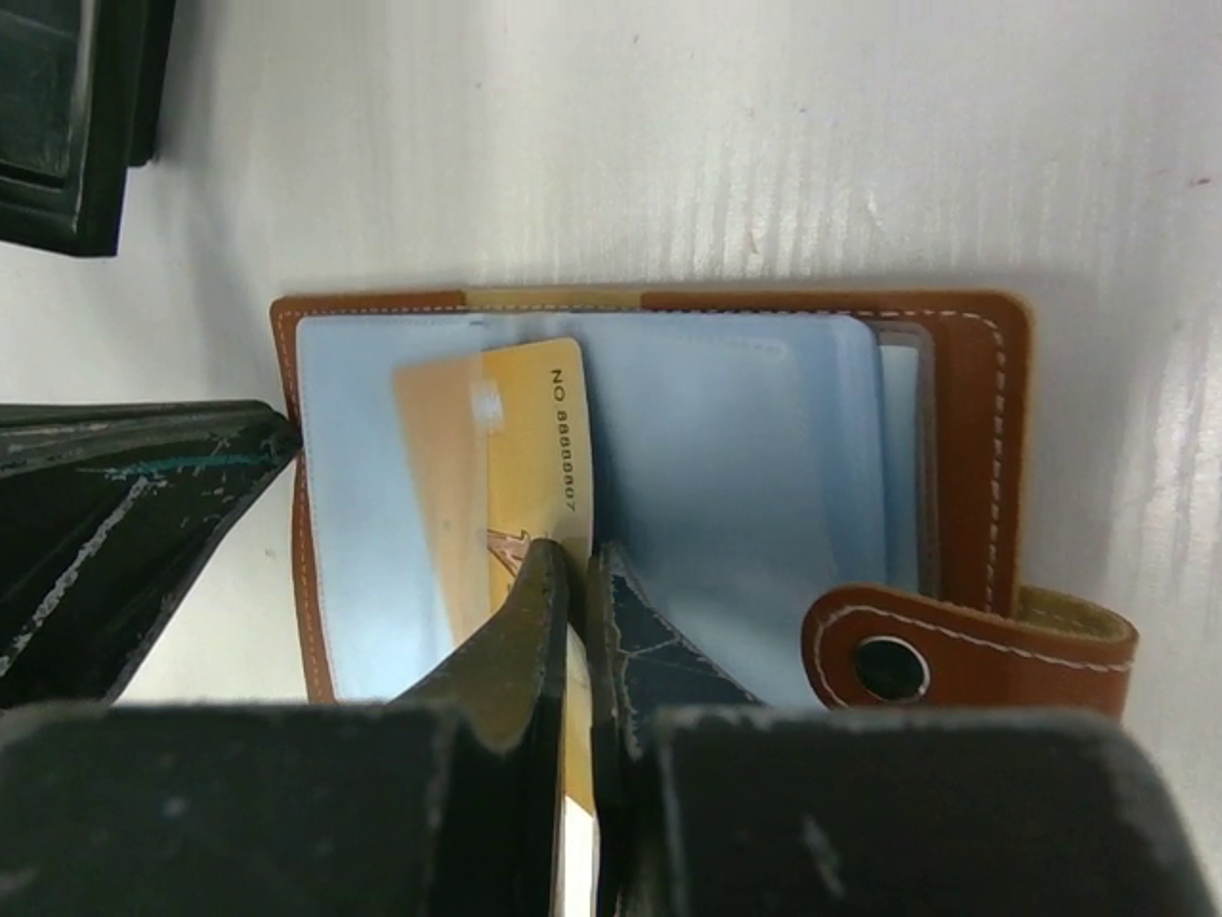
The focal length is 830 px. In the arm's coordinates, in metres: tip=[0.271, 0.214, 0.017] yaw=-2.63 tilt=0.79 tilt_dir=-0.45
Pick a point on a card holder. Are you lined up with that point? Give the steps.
Card holder: pixel (990, 644)
Spot straight below the gripper: (613, 534)
Gap right in the image ~ 0.068 m
Gap up in the image ~ 0.005 m (measured parallel to the ground, though from here the point appears below the landing spot)
Image right, in the arm's axes = (cos(yaw), sin(yaw)) = (cos(-2.63), sin(-2.63)) = (-0.872, -0.490)
Image up, in the arm's axes = (-sin(yaw), cos(yaw)) = (0.490, -0.872)
Move = gap right * image right + gap up * image up = 0.068 * (-0.872, -0.490) + 0.005 * (0.490, -0.872) = (-0.057, -0.038) m
Goal = tip + move = (0.271, 0.214) + (-0.057, -0.038) = (0.214, 0.176) m
Distance to move = sqrt((-0.057)**2 + (-0.038)**2) = 0.069 m
Lined up (within 0.02 m)? 0.069 >= 0.02, so no
